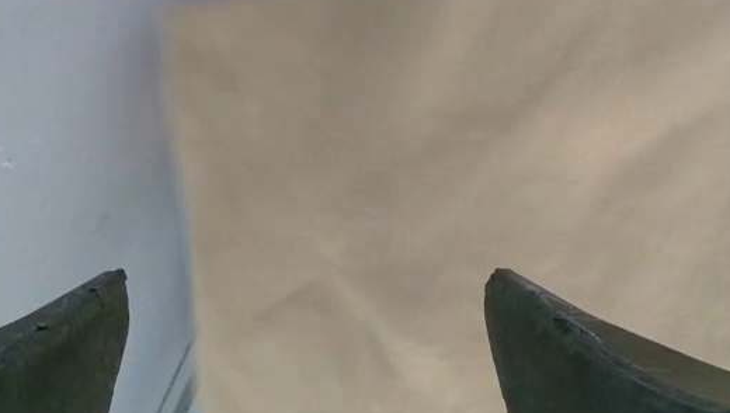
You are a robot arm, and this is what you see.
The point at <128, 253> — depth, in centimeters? 29.4 centimeters
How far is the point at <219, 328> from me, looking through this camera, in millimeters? 279 millimeters
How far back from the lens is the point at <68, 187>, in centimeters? 24.1 centimeters
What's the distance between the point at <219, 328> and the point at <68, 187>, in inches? 3.7 inches
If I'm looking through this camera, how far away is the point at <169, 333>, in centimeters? 35.7 centimeters
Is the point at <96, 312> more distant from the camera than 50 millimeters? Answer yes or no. yes
